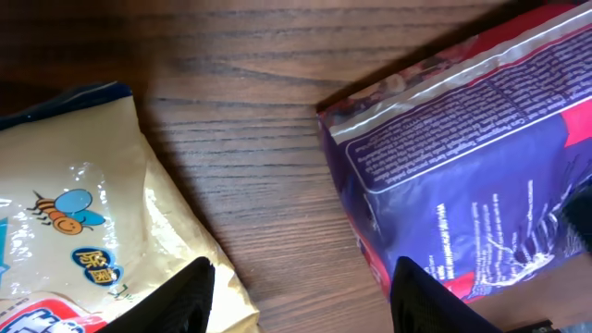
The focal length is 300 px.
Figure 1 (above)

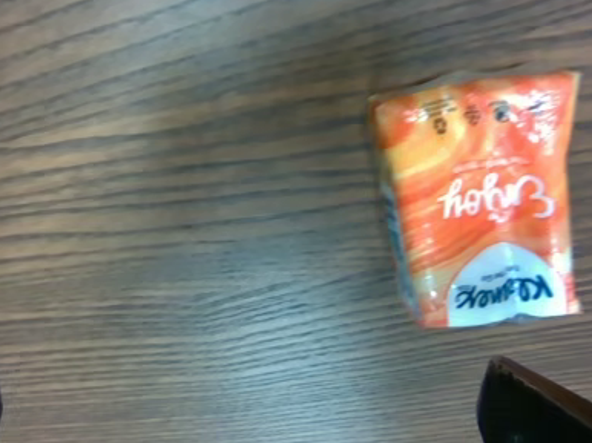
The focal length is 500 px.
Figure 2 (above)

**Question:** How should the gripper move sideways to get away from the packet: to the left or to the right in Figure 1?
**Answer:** left

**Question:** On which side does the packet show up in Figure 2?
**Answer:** right

